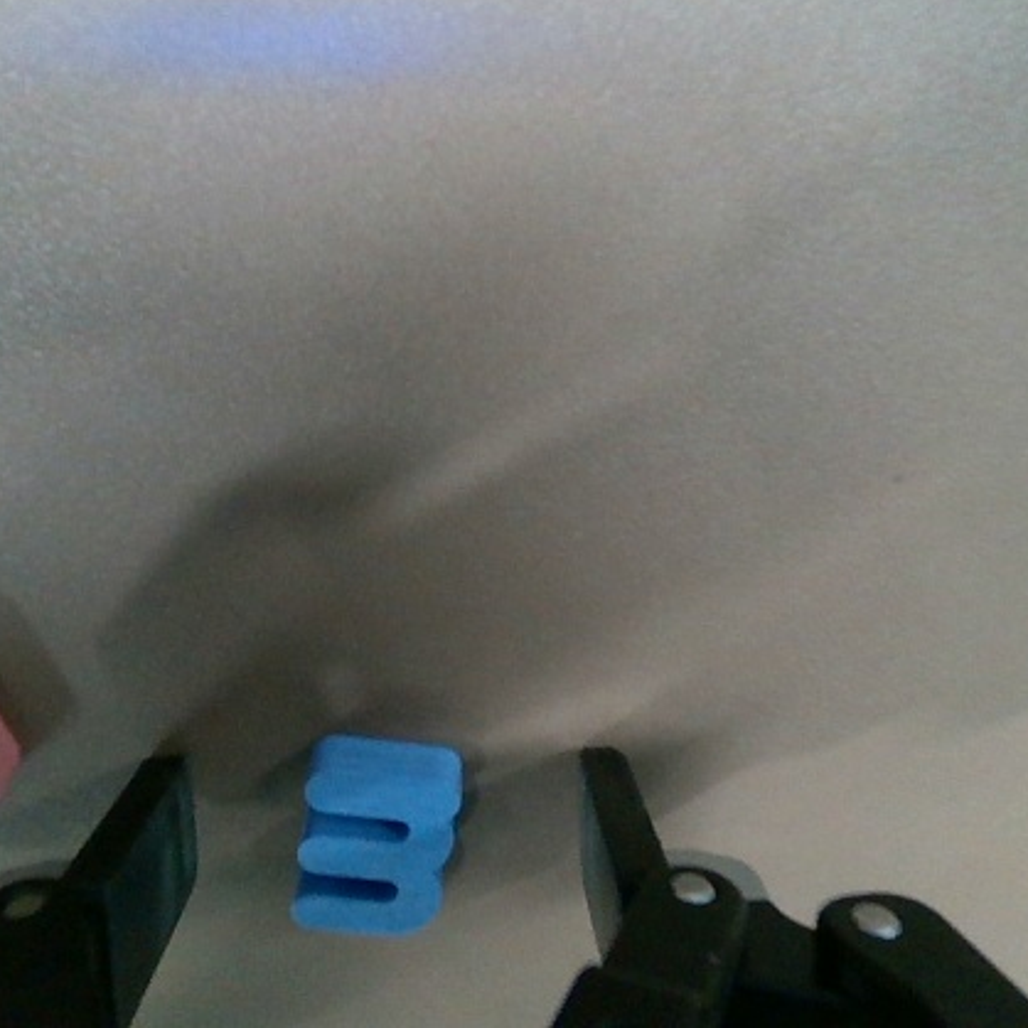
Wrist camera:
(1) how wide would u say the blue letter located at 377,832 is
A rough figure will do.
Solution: I'd estimate 1 in.
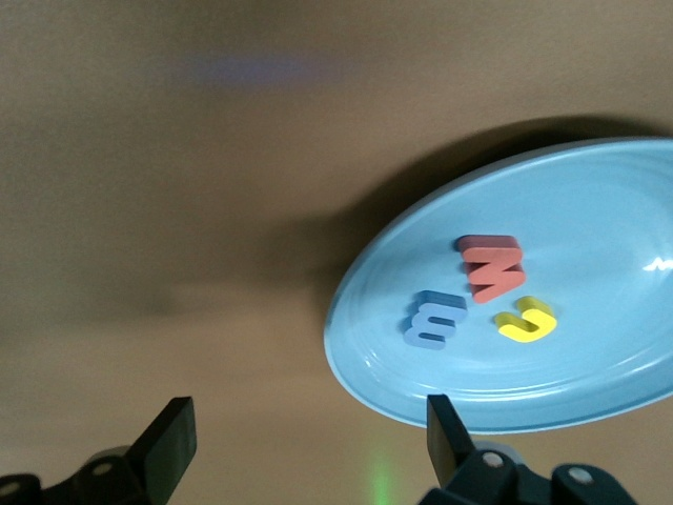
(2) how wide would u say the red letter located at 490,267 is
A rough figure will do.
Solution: I'd estimate 1 in.
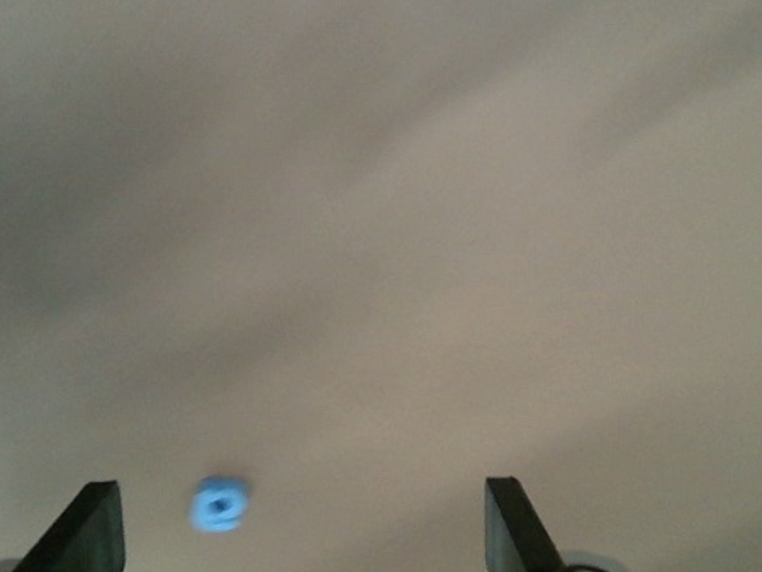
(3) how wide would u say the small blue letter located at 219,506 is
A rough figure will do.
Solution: I'd estimate 1 in.
